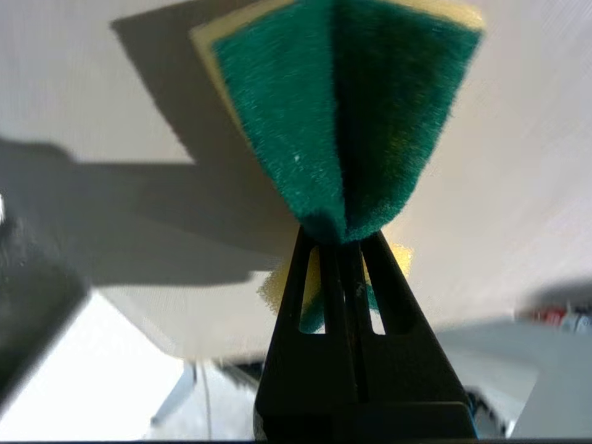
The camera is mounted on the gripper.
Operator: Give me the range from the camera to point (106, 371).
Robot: approximately 279 mm
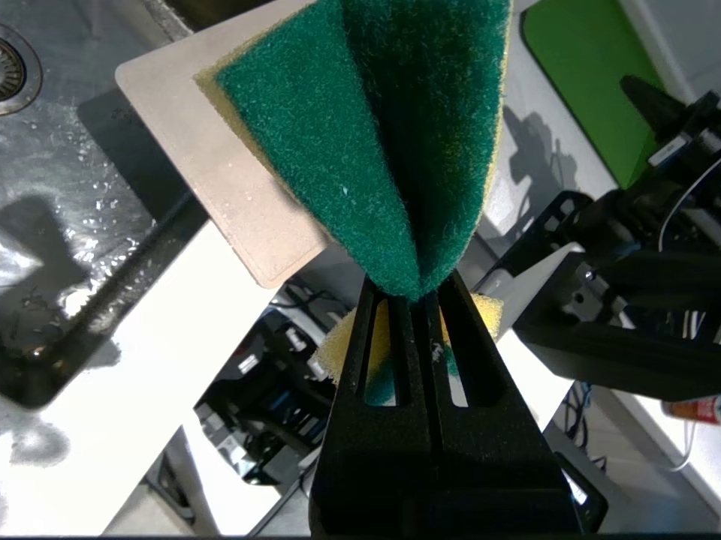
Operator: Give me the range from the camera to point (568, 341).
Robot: approximately 300 mm
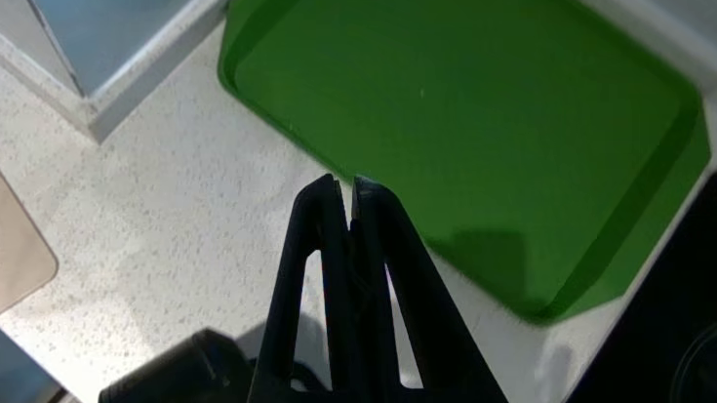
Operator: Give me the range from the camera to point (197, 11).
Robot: approximately 568 mm
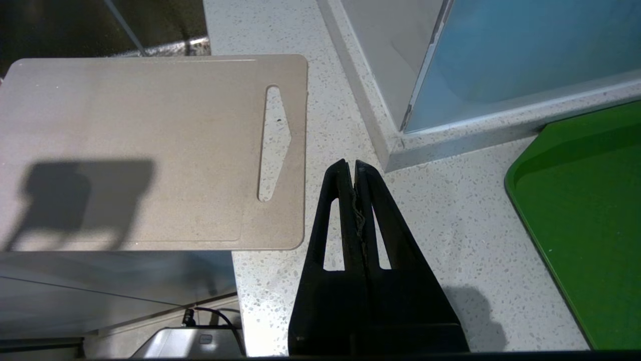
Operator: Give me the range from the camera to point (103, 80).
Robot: approximately 397 mm
